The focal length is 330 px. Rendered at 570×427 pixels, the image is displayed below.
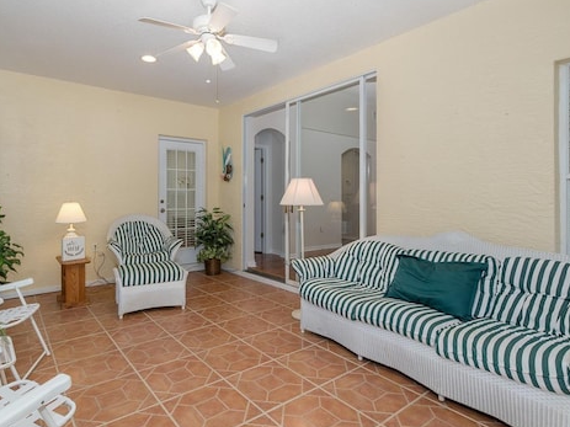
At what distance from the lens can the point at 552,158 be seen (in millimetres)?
2577

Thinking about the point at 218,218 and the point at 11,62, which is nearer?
the point at 11,62

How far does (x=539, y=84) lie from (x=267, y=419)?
295 centimetres

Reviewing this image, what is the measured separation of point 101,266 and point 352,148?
386cm

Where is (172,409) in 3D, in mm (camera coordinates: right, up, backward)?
(-693, -1189, -2035)

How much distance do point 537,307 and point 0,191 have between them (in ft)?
17.7

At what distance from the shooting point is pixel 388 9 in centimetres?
283

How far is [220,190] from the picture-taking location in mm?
5837

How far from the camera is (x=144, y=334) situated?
3.07 m

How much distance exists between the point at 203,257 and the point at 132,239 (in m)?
1.36

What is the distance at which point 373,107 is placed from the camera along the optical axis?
12.2 feet

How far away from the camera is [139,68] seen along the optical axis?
3.82 m

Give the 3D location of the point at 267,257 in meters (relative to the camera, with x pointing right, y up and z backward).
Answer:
(-0.37, -0.84, -6.51)

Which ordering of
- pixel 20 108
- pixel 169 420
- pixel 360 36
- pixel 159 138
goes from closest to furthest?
pixel 169 420
pixel 360 36
pixel 20 108
pixel 159 138

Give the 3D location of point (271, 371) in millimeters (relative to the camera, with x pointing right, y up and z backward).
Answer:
(-116, -1157, -2527)

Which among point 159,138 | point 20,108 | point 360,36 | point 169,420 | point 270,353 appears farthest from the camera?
point 159,138

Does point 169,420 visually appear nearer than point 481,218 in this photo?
Yes

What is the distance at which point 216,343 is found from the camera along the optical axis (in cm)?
293

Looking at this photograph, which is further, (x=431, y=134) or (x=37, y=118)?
(x=37, y=118)

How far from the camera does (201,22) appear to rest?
7.68 ft

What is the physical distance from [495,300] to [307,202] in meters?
1.75

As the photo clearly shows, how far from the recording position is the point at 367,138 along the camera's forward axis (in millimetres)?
3810

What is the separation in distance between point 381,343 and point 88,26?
3.63 metres
